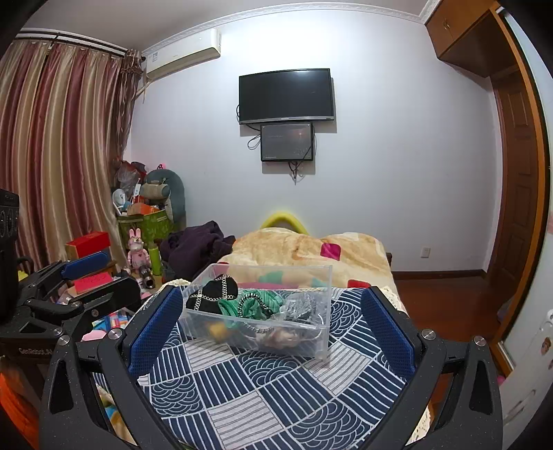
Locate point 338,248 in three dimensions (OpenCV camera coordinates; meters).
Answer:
(0.286, 0.078, 0.863)

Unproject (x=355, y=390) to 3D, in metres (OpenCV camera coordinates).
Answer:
(0.110, 0.205, 0.200)

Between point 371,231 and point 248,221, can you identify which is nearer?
point 371,231

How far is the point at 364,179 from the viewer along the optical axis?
4.916 ft

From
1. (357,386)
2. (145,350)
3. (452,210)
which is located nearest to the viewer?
(145,350)

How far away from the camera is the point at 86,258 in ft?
0.53

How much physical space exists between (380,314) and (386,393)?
0.21m

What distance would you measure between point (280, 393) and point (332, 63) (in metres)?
1.93

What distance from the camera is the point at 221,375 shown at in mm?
254

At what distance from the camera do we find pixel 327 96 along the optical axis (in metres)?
1.32

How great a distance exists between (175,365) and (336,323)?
10.93 inches

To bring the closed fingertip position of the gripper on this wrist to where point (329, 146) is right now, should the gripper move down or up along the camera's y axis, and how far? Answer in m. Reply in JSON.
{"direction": "up", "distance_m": 0.662}

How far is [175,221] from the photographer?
1.77 m

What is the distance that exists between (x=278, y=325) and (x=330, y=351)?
104mm

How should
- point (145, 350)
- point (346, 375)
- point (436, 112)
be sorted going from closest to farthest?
point (145, 350) < point (346, 375) < point (436, 112)

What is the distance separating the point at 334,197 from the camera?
159.5 centimetres

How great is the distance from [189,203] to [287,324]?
1.85 meters

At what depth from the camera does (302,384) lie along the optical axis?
9.03 inches

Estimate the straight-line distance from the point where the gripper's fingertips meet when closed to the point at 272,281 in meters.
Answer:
0.31

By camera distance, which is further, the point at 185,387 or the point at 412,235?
the point at 412,235

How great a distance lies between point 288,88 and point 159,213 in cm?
145.0

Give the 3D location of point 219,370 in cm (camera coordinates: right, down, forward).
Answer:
(-7.5, 20.9, 26.2)

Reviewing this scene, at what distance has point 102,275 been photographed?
0.82 m

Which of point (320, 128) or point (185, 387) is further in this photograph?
point (320, 128)

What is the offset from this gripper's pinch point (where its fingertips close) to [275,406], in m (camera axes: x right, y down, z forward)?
(0.006, 0.182, 0.068)

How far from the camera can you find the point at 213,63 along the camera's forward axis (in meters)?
1.48

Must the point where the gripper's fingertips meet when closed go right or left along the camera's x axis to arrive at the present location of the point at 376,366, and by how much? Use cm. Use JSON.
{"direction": "right", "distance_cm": 14.5}
